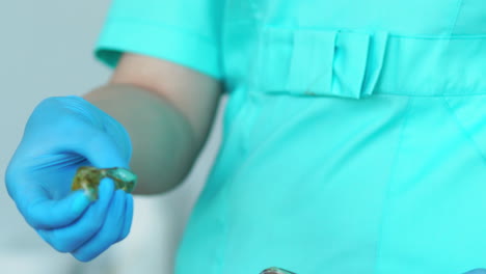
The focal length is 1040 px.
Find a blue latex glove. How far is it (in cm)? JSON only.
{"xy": [57, 169], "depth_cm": 74.6}
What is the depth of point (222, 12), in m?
0.94
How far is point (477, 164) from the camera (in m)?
0.77
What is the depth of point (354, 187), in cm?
79.9
